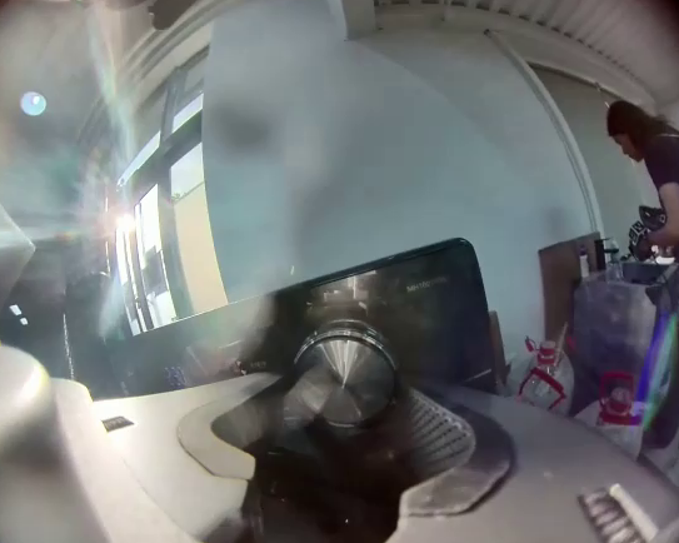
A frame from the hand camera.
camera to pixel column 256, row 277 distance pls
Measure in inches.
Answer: The camera is separated from pixel column 256, row 277 by 38.6 in.
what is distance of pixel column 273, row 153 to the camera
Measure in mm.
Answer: Relative to the camera, pixel column 273, row 153 sits at a depth of 939 mm.
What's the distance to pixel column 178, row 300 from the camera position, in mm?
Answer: Pixel column 178, row 300 lies at roughly 1510 mm from the camera.
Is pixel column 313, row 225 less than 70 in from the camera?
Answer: Yes.
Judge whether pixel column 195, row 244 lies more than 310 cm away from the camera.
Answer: No.
